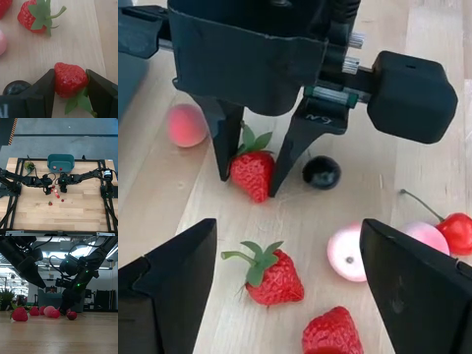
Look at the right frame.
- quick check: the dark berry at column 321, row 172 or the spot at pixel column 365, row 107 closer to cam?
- the dark berry at column 321, row 172
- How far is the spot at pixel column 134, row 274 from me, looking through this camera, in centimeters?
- 6.4 cm
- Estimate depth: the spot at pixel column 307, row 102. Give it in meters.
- 0.175 m
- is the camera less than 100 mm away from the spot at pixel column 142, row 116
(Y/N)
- N
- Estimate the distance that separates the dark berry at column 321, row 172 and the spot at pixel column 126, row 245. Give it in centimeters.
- 14.3 cm
